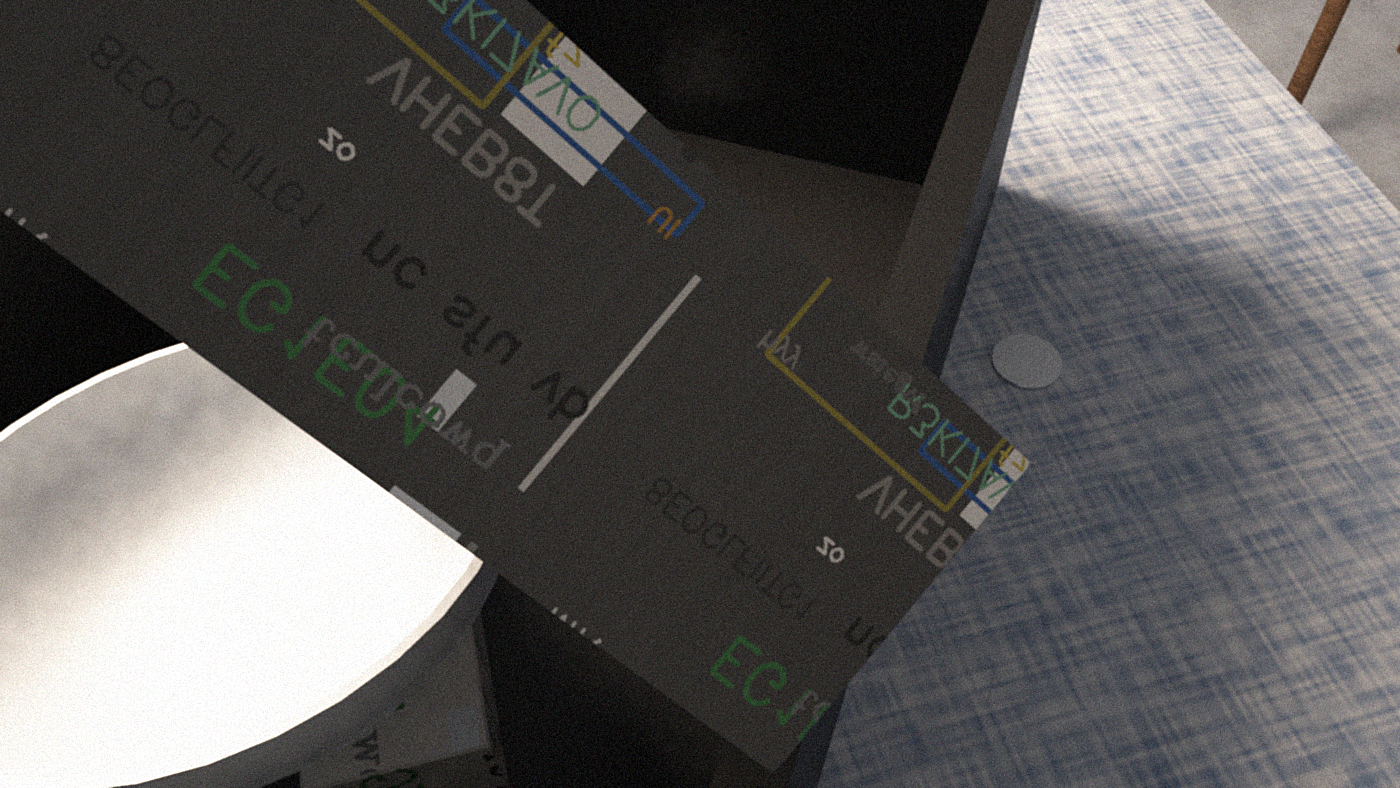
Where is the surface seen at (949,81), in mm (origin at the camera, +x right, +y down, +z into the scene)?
(94, -118, 451)

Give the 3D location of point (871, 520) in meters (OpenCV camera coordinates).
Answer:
(0.024, 0.018, 0.168)

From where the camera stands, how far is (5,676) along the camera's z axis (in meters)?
0.30

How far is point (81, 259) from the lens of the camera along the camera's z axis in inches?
5.45

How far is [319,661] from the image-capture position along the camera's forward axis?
309 mm

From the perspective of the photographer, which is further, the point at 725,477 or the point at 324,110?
the point at 725,477

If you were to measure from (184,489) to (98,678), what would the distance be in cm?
6.3

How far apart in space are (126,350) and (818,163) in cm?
28.1

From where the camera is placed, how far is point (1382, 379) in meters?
0.43

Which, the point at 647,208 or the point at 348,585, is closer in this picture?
the point at 647,208

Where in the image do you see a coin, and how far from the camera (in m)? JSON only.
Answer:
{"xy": [1026, 362], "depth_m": 0.437}

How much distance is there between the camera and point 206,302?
142mm

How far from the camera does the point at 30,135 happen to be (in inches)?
5.31

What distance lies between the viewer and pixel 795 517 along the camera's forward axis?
0.542 ft

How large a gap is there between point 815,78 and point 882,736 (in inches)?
10.02

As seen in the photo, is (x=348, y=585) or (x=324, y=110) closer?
(x=324, y=110)

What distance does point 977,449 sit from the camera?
0.557 ft

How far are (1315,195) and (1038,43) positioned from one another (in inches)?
5.56
